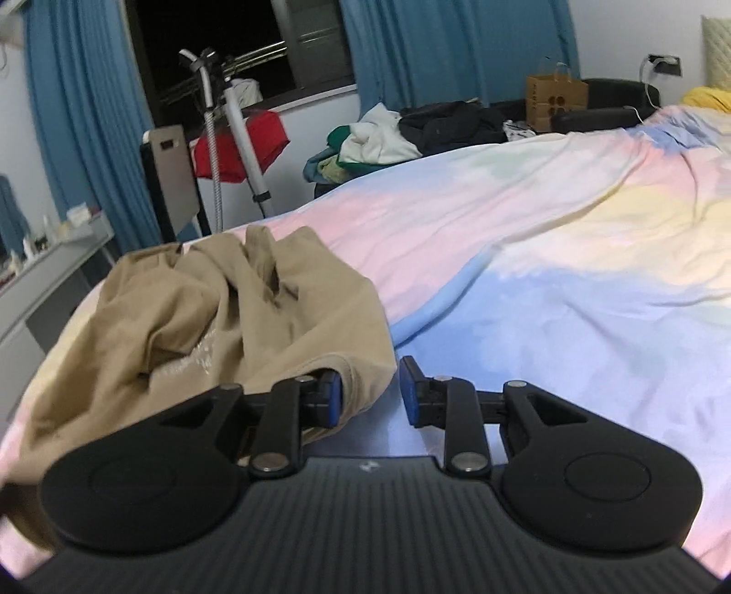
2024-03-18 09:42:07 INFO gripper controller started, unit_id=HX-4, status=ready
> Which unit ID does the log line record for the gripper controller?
The log line gives the unit ID as HX-4.
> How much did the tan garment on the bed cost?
I can't tell its price from the photo.
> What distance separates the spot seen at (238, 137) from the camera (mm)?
Somewhere near 987 mm.
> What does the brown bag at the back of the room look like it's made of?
Brown paper.
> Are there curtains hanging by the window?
Yes, blue ones.
